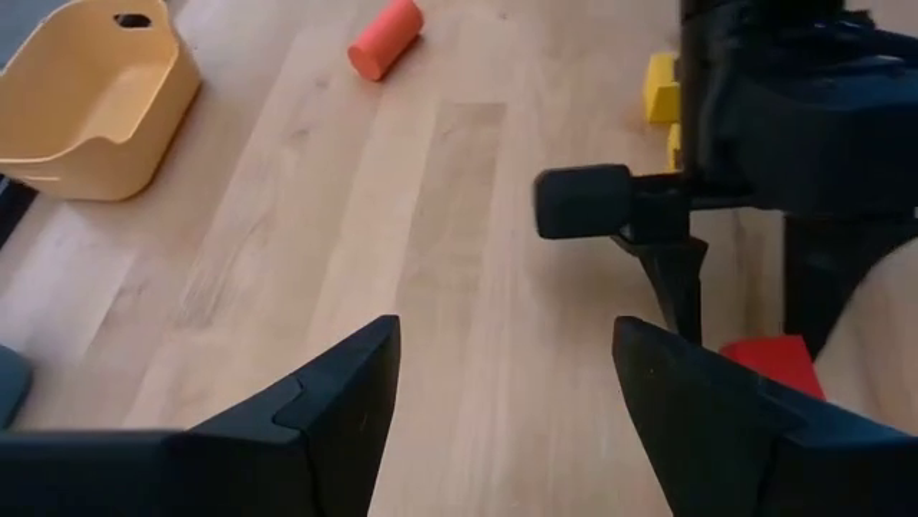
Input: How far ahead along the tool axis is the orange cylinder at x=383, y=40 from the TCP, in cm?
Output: Roughly 27.4 cm.
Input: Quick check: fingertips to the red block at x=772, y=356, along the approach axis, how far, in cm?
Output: The red block at x=772, y=356: 8.0 cm.
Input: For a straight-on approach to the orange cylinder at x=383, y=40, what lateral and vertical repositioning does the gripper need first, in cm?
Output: Slide 6.9 cm left and 9.2 cm up.
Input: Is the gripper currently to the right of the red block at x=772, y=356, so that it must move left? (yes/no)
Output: No.
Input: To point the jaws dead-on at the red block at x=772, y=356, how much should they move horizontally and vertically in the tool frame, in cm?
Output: Move the gripper 12.6 cm right and 5.2 cm down.
